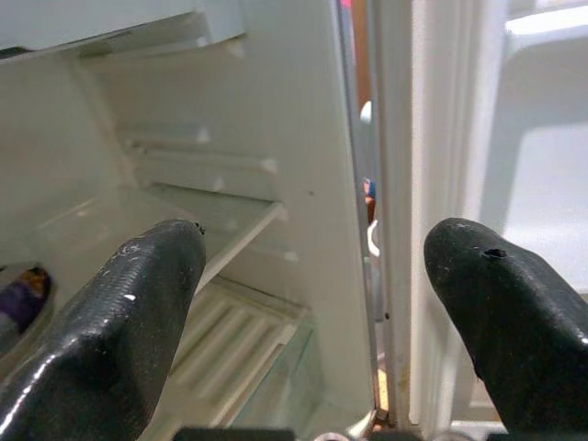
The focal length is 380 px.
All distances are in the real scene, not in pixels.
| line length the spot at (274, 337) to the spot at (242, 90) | 298 mm. |
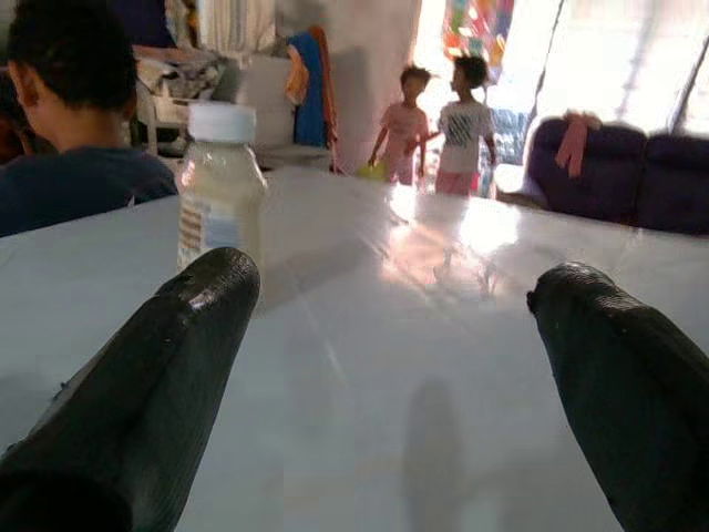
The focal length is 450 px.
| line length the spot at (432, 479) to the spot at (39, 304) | 291 mm. |
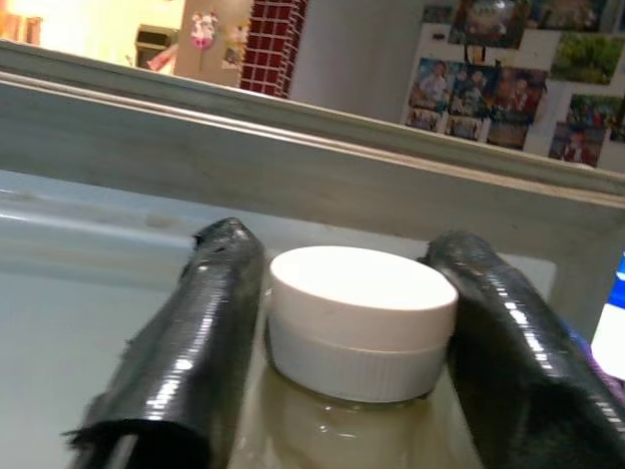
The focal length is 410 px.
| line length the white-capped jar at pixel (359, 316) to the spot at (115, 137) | 107 mm. |
